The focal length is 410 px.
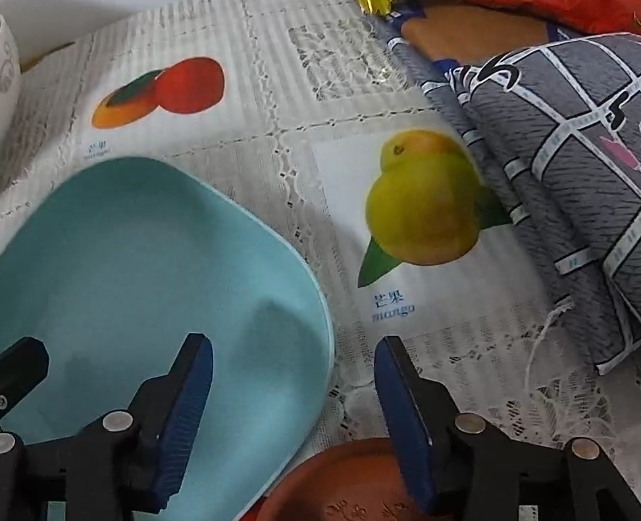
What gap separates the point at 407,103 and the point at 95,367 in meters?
0.192

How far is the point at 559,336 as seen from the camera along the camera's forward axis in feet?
0.468

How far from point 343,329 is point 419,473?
84 mm

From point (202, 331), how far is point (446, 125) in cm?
14.4

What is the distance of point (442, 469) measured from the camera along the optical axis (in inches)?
2.64

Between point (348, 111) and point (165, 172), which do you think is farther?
point (348, 111)

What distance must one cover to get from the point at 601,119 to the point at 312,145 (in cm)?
13.6

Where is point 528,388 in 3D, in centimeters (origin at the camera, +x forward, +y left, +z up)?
(13.6, -8.0, -5.0)

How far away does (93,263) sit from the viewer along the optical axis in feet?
0.514

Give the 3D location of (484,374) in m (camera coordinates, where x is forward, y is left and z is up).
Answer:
(0.141, -0.062, -0.043)

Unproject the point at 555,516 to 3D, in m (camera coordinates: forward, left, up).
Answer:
(0.054, -0.044, -0.047)

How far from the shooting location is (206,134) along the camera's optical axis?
0.631 ft

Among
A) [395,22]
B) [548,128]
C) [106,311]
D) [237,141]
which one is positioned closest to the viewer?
[548,128]

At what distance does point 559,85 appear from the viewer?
0.141 m

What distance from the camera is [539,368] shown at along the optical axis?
0.139 meters

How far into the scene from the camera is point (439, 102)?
186 mm

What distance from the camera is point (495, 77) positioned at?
144 millimetres

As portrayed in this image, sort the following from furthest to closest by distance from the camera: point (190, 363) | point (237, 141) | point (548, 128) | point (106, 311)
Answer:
point (237, 141), point (106, 311), point (548, 128), point (190, 363)

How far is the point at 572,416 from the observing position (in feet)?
0.422

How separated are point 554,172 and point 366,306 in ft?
0.285

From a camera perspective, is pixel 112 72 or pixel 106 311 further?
pixel 112 72

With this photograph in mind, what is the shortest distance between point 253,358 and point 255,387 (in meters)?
0.010

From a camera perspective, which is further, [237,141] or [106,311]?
[237,141]
